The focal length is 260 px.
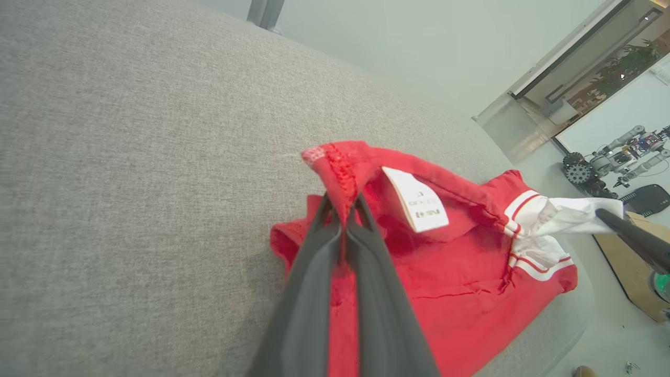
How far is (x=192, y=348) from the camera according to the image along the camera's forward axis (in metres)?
0.116

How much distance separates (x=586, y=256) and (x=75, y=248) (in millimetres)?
2218

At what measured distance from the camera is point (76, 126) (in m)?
0.139

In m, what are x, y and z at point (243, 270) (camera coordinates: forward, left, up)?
(0.144, 0.052, -0.052)

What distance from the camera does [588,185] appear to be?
2455 mm

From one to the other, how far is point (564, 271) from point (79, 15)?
58.5cm

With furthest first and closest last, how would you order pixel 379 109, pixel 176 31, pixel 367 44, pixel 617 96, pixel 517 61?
pixel 617 96
pixel 517 61
pixel 367 44
pixel 379 109
pixel 176 31

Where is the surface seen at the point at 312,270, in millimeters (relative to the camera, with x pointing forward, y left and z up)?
(66, 6, -23)

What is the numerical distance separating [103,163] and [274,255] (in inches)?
4.26

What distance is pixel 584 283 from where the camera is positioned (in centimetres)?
40.7

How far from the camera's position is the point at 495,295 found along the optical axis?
23.6 cm

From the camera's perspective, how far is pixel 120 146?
0.477ft

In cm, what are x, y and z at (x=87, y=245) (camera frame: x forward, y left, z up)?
(11.5, 11.6, -3.1)

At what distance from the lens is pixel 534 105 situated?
12.717ft

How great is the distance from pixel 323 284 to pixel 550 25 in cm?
120.4

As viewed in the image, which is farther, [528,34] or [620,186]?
[620,186]

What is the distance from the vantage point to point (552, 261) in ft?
0.956

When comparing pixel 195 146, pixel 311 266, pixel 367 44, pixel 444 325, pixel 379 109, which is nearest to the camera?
pixel 311 266

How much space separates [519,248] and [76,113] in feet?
1.369

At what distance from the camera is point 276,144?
0.678 feet

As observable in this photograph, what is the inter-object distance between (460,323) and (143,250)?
228mm

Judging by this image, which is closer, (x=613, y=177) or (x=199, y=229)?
(x=199, y=229)

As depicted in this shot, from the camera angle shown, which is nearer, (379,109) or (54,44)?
(54,44)
